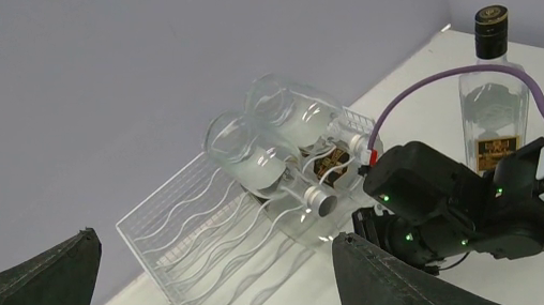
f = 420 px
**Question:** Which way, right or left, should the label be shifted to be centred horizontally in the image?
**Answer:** left

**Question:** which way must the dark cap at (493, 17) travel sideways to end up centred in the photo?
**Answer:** left

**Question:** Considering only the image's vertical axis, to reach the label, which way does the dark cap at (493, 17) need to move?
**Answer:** down

